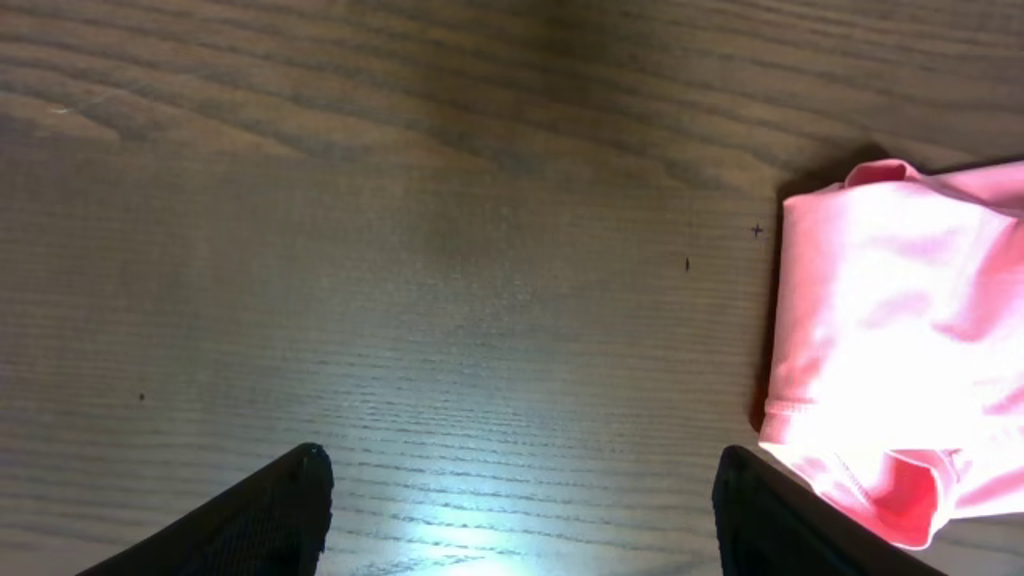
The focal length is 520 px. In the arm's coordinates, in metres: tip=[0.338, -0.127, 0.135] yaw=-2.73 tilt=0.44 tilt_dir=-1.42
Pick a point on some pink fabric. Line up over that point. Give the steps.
Pink fabric: pixel (893, 423)
Where the gripper would land: (475, 353)
Offset right in the picture ≈ 0.192 m
Offset up in the picture ≈ -0.030 m
Picture right, in the arm's axes = (cos(yaw), sin(yaw)) = (cos(-2.73), sin(-2.73)) = (-0.916, -0.400)
Picture up, in the arm's axes = (-sin(yaw), cos(yaw)) = (0.400, -0.916)
Move = offset right · picture right + offset up · picture up = 0.192 · (-0.916, -0.400) + (-0.030) · (0.400, -0.916) = (-0.188, -0.049) m
Target = tip + move = (0.338, -0.127) + (-0.188, -0.049) = (0.150, -0.176) m
Length of the move = √((-0.188)² + (-0.049)²) = 0.194 m
Lined up to begin with (within 0.02 m)? 0.194 ≥ 0.02, so no
